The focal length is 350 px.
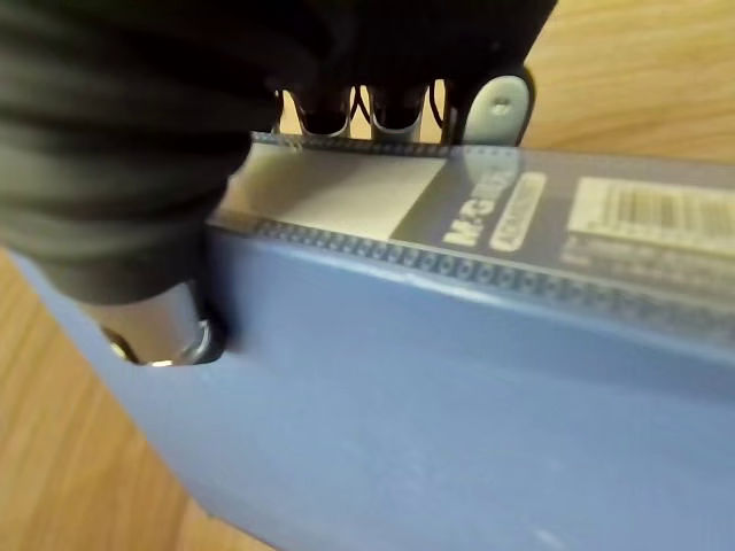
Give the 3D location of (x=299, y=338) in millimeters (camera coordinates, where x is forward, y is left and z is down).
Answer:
(77, 13, 11)

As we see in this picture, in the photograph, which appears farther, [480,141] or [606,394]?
[480,141]

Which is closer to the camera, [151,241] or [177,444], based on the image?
[151,241]

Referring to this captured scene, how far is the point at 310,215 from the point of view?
7.1 cm

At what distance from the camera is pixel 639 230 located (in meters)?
0.067

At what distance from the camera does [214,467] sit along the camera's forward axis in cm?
15.9

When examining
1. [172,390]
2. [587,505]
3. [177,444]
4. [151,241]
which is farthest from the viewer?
[177,444]

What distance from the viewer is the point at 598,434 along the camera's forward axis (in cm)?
6.7

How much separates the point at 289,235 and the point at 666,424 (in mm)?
76

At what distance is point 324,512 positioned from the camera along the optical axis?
0.476ft

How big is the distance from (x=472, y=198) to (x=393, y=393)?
45 millimetres

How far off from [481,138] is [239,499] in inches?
7.51

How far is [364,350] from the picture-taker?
0.072 metres

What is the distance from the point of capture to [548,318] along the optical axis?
2.36 inches

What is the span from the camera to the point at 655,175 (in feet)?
0.226

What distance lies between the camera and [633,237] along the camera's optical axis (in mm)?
67

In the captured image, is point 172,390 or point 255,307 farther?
point 172,390

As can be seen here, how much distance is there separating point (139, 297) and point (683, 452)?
10.4cm

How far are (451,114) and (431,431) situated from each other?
0.078 meters

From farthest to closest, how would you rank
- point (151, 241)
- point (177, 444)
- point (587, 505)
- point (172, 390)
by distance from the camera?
point (177, 444), point (172, 390), point (587, 505), point (151, 241)

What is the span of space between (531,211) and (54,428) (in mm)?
324

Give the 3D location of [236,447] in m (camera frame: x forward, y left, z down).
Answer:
(0.134, 0.046, 0.061)

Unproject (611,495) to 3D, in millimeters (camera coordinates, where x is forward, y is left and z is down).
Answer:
(77, -57, 46)
